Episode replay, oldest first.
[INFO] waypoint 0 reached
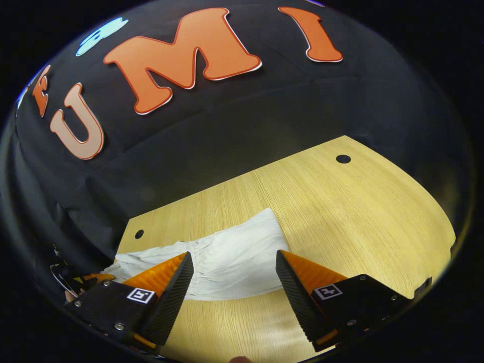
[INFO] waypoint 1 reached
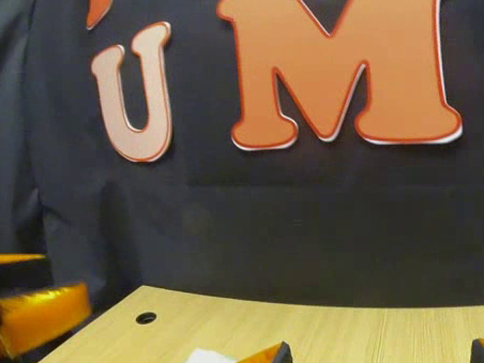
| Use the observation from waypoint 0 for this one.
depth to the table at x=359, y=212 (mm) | 317 |
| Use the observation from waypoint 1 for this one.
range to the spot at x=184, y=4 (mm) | 567 |
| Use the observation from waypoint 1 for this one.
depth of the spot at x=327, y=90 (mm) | 491 |
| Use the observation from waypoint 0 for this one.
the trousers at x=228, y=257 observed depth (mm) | 334 |
